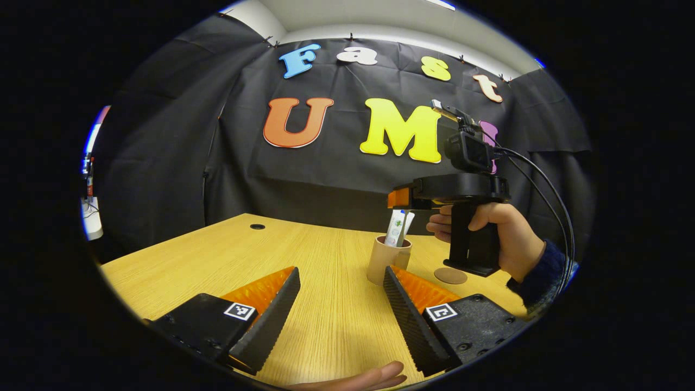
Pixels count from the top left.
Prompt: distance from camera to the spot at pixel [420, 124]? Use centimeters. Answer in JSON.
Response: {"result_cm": 60.9}

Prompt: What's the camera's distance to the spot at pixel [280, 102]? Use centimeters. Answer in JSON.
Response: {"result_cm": 59.7}

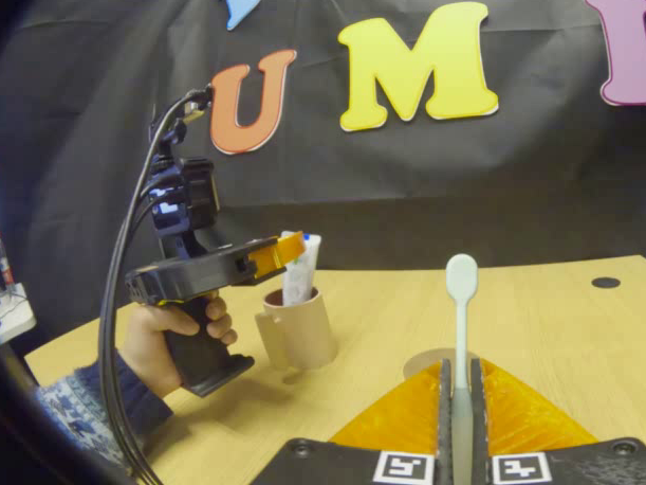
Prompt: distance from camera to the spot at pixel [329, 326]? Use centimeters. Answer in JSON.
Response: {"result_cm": 42.8}

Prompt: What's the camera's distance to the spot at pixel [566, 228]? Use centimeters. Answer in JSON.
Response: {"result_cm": 54.3}

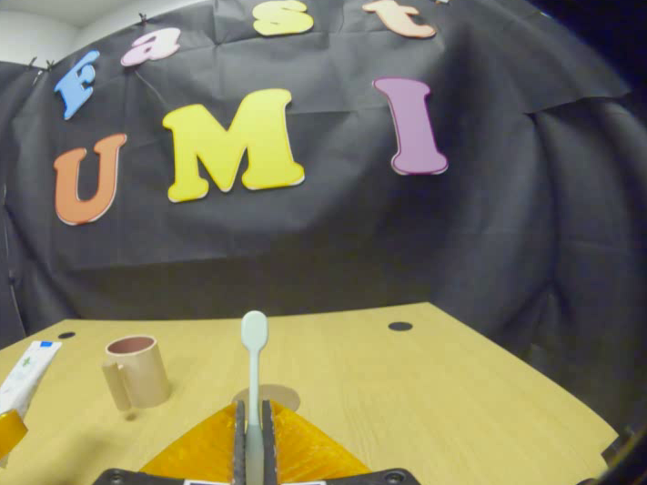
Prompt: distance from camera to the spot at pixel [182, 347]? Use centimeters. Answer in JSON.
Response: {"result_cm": 50.7}

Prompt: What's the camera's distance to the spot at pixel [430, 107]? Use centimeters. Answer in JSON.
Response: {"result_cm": 65.6}

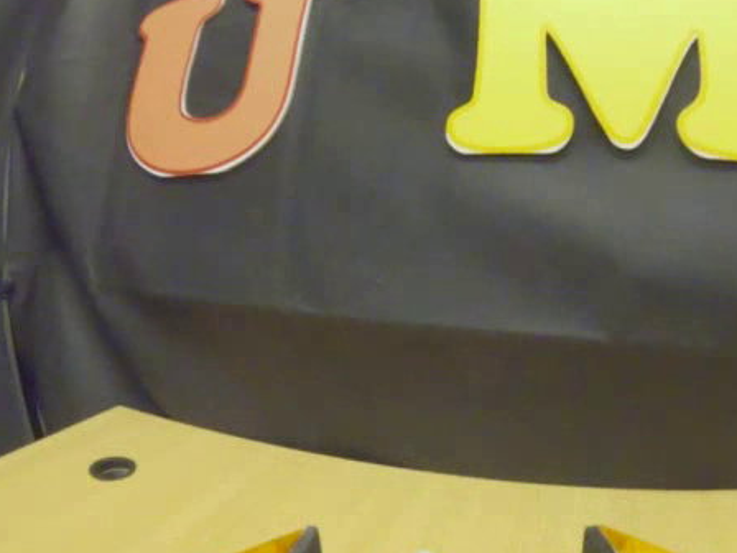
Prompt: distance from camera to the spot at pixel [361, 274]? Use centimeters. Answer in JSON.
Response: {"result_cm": 50.1}

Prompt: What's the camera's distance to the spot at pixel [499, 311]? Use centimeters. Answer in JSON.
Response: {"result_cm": 44.8}

